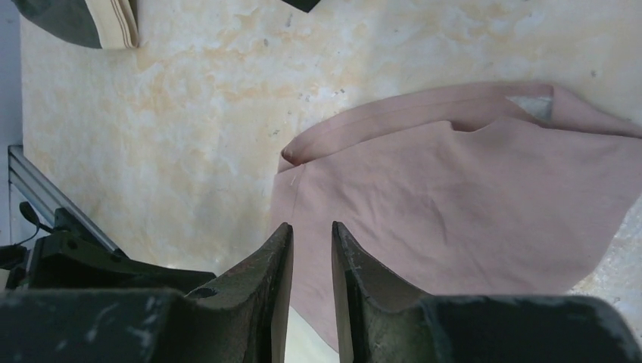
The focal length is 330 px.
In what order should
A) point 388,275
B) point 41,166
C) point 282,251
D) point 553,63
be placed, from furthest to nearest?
point 41,166 > point 553,63 > point 282,251 > point 388,275

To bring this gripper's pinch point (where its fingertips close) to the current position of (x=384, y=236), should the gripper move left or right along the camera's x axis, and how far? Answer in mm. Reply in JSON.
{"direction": "right", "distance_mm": 46}

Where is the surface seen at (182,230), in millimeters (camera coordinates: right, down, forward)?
(-144, 48, 339)

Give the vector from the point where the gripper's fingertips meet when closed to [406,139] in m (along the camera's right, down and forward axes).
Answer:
(0.056, -0.048, 0.053)

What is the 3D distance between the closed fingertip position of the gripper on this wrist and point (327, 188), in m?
0.090

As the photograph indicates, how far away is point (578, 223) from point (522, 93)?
0.234 feet

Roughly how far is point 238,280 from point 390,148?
149 mm

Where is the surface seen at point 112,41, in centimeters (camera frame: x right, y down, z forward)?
(-21.3, -14.4, 32.9)

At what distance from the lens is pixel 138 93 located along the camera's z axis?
1.144 feet

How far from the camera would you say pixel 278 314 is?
0.100m

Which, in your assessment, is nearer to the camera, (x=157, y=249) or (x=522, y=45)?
(x=522, y=45)

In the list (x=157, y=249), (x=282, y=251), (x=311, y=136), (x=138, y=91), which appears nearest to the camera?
(x=282, y=251)

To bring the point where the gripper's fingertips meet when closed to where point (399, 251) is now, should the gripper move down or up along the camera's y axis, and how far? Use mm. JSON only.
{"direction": "down", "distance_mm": 24}

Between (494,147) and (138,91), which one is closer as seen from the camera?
(494,147)

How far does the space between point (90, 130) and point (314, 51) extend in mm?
350

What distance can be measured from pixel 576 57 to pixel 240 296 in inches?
7.16

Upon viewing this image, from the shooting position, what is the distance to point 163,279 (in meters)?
0.255

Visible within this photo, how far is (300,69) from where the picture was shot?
0.235 m

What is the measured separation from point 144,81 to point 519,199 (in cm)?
35.3

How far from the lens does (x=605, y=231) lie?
0.514 feet

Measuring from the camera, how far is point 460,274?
0.196 m

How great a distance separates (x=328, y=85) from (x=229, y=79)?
0.322ft

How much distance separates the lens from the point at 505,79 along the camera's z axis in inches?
6.67

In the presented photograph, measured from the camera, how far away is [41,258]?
0.670 feet

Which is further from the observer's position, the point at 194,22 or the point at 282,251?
the point at 194,22

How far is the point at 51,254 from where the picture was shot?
206 mm

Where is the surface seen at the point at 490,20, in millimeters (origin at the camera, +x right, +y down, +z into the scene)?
(89, -85, 169)
